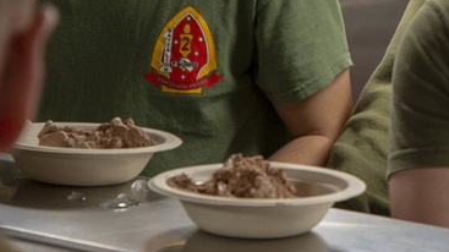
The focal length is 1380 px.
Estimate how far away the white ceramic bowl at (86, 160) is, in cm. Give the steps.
Edges: (13, 146), (180, 145)
Actual size ≈ 18.0 cm
Apparent size = sqrt((180 - 13)^2 + (146 - 145)^2) = 167 px
Depth = focal length * actual size / apparent size = 1380 * 18.0 / 167 = 148.7 cm
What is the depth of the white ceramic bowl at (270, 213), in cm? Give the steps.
Edges: (150, 188), (365, 188)
Actual size ≈ 20.0 cm
Apparent size = 365 - 150 = 215 px
Depth = focal length * actual size / apparent size = 1380 * 20.0 / 215 = 128.4 cm
